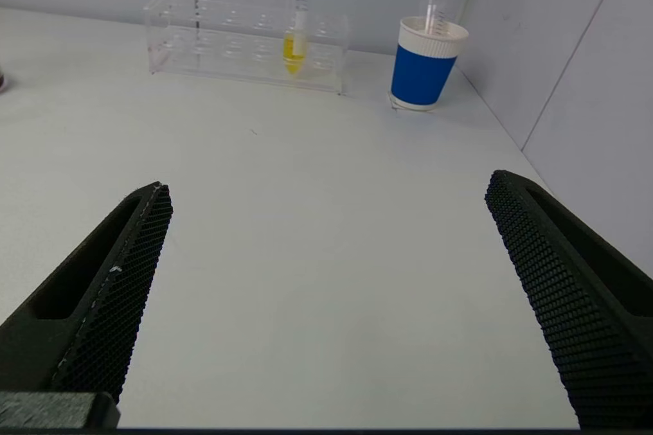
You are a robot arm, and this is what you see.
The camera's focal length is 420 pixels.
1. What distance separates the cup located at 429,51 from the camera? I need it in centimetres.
Approximately 45.6 centimetres.
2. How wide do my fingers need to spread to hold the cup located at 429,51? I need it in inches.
Roughly 2.5 inches.
